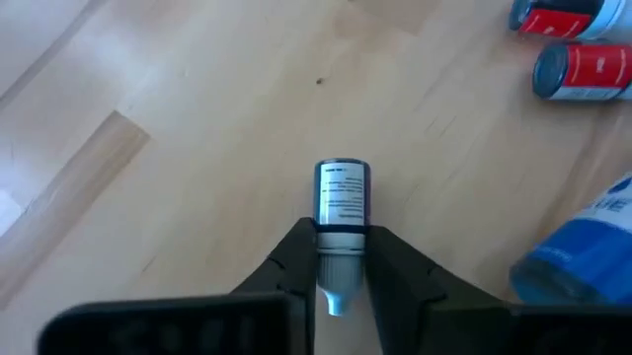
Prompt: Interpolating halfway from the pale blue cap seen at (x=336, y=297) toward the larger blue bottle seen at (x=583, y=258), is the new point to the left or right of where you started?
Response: right

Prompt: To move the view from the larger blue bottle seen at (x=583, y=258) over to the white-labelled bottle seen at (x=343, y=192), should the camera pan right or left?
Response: left

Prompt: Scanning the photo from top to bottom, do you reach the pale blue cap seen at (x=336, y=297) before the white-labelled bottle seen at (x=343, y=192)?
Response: no

